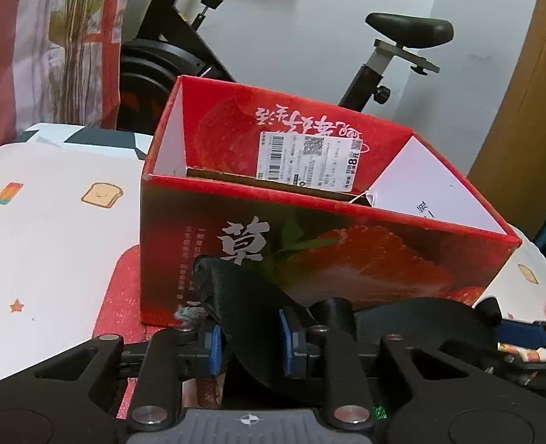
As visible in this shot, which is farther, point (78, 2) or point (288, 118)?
point (78, 2)

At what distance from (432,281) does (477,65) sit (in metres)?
0.79

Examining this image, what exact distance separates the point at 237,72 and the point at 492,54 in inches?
31.27

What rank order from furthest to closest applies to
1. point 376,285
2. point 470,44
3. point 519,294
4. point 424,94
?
point 424,94 > point 470,44 > point 519,294 > point 376,285

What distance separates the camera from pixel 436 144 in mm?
904

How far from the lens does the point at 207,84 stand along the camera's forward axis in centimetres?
34.1

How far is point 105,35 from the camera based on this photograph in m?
0.58

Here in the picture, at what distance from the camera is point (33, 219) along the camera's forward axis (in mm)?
279

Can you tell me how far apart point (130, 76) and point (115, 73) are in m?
0.12

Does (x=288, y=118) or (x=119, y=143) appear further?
(x=119, y=143)

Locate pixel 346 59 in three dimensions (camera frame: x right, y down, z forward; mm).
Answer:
(258, -552, 1060)

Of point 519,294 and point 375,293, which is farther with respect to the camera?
point 519,294

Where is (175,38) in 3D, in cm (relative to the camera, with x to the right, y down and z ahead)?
(-24.3, -47.3, 76.4)

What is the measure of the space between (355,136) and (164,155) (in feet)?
0.85

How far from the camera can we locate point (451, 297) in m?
0.27

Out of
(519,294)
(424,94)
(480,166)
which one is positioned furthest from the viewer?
(424,94)

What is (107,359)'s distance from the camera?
74 mm

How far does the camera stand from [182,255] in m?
0.20

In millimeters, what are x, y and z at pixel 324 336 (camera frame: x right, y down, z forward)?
(16, 34, 98)

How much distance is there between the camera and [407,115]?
3.577 ft

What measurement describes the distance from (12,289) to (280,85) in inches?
41.67

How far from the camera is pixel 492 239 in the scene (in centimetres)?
22.8

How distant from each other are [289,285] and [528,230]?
891mm
